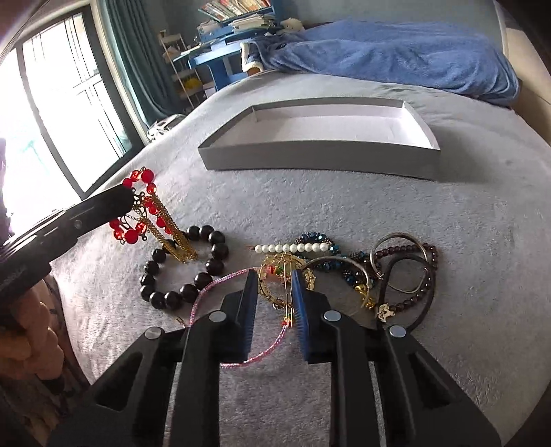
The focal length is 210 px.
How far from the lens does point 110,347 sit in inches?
4.62

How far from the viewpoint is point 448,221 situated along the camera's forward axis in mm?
139

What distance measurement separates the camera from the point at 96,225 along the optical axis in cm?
9.4

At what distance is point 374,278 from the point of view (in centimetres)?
12.5

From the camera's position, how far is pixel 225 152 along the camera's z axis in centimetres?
24.5

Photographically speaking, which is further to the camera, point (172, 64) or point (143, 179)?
point (172, 64)

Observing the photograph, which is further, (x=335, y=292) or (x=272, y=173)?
(x=272, y=173)

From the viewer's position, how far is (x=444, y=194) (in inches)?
6.34

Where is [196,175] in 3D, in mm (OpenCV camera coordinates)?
(-109, -72, 286)

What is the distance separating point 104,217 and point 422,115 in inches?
19.97

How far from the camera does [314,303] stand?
3.47 inches

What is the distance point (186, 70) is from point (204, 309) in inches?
93.99

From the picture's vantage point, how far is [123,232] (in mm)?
110

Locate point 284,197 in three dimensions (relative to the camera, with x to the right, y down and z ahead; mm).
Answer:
(12, -28, 205)

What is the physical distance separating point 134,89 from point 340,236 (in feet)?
6.824

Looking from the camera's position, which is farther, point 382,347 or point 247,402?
point 247,402

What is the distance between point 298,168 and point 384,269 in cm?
14.8

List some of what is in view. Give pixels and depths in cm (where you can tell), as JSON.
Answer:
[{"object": "gold ornament", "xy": [280, 275], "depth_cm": 14.1}, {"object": "pearl string", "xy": [292, 248]}, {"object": "window", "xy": [52, 121]}, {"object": "black bead bracelet", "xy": [185, 264]}]
